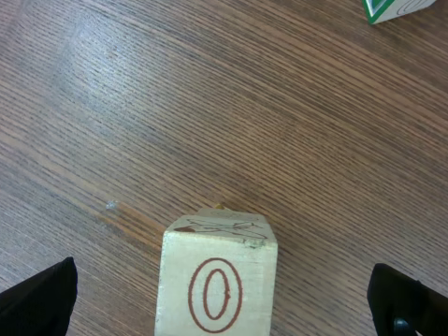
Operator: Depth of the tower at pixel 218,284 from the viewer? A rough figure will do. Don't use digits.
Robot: eighty millimetres
